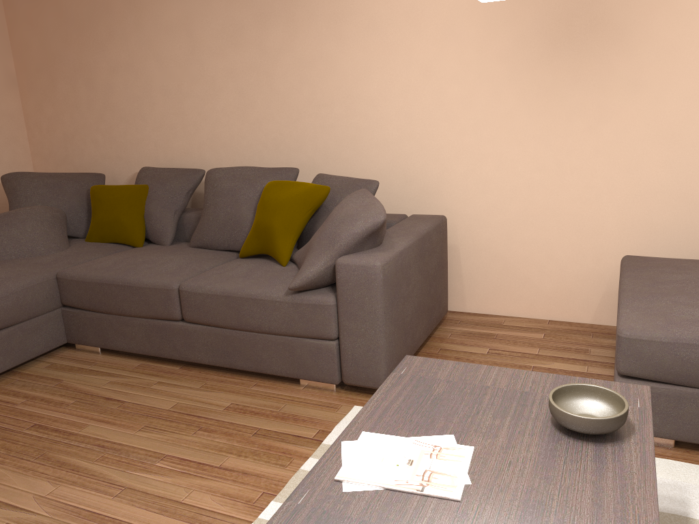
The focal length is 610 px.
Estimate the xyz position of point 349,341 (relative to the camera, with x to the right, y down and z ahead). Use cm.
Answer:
(0, 41, 316)

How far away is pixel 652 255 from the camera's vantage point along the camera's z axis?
3.80 metres

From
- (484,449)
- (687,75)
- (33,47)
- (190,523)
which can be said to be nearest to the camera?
(484,449)

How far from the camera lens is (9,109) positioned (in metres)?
5.57

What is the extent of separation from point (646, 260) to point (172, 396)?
2796mm

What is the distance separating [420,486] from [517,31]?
10.3ft

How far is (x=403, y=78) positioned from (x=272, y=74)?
40.9 inches

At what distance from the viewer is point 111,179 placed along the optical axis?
5468 mm

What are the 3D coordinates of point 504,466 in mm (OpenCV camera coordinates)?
(415, 549, 1625)

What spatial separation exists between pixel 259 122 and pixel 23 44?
2.55 m

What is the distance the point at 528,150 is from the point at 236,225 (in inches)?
78.6

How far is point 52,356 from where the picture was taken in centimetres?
400

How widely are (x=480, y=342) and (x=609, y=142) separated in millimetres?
1472

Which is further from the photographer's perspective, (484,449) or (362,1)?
(362,1)

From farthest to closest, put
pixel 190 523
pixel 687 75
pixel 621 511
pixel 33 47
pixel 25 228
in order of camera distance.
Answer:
1. pixel 33 47
2. pixel 25 228
3. pixel 687 75
4. pixel 190 523
5. pixel 621 511

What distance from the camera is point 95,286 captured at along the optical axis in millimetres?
3806

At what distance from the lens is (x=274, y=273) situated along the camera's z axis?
139 inches

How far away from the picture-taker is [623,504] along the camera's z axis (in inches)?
57.1

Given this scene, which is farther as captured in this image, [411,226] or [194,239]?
[194,239]

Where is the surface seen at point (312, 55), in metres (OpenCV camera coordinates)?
(-0.27, -1.49, 4.38)

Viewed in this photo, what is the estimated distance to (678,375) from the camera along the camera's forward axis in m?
2.51

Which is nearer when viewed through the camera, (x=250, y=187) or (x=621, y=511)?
(x=621, y=511)

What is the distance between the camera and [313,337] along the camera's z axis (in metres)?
3.24
